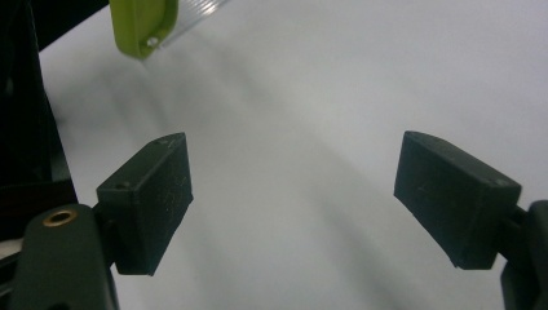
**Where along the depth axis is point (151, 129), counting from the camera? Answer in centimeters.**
I'd say 26.3 cm.

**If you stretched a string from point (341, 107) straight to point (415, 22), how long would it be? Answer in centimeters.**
Close to 10.4 cm.

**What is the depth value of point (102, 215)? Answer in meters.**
Estimated at 0.070 m.

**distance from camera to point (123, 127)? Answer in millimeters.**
The camera is 279 mm from point (123, 127).

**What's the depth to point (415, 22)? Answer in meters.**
I'd estimate 0.233 m.

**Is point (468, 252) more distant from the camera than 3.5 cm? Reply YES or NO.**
YES

